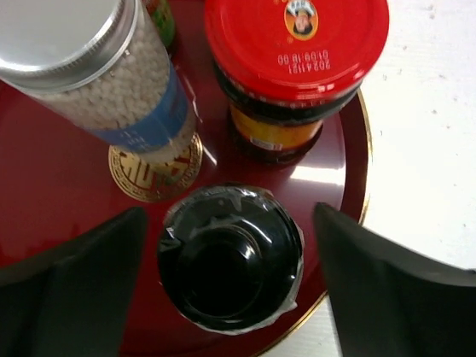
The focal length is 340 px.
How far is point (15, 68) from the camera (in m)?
0.102
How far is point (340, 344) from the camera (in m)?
0.113
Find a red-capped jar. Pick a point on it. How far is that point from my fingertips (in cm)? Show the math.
Where the fingertips would meet: pixel (229, 212), depth ≈ 14.9 cm
Red-capped jar: pixel (296, 31), depth ≈ 11.6 cm
Forward = object depth − fingertip depth = 11.6 − 14.9 = -3.3 cm
Right of the fingertips ≈ 2.4 cm
Down from the fingertips ≈ -6.7 cm
Distance = √(forward² + right² + down²) = √((-3.3)² + 2.4² + (-6.7)²) = 7.8 cm
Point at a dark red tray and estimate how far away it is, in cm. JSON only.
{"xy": [43, 184], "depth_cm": 24.9}
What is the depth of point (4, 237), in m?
0.243
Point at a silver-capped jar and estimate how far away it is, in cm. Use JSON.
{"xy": [71, 38], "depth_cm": 10.2}
